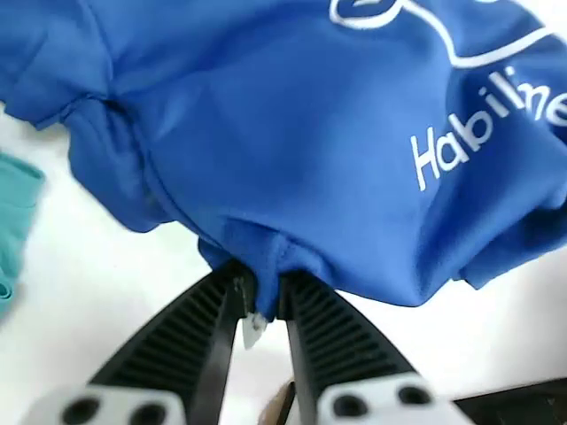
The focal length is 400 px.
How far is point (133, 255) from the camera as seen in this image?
228mm

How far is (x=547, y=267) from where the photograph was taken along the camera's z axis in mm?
232

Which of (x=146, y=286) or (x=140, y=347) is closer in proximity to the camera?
(x=140, y=347)

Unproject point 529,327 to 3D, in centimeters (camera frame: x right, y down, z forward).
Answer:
(16.1, 7.5, 25.5)

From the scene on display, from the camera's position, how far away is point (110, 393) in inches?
2.93

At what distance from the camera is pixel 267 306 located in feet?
0.408

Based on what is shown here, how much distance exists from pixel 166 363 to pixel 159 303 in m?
0.166

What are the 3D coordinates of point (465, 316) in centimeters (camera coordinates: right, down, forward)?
(11.8, 6.7, 25.0)

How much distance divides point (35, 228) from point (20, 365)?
112mm

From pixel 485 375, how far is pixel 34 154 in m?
0.309

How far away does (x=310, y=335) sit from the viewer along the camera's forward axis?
0.097 metres

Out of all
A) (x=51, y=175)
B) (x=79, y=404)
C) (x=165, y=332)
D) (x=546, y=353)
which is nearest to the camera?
(x=79, y=404)

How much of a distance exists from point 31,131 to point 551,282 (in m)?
0.296

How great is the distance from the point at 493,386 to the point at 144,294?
0.244m

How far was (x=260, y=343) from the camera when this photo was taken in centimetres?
26.0

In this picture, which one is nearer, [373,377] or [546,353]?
[373,377]

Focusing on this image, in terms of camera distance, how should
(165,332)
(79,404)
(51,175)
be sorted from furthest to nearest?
(51,175) → (165,332) → (79,404)

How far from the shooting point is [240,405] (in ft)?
0.945

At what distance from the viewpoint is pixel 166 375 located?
83 millimetres

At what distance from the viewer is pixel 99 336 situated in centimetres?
25.6

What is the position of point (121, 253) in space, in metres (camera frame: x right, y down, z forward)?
(-0.086, 0.026, 0.227)

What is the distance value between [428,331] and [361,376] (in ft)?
0.637
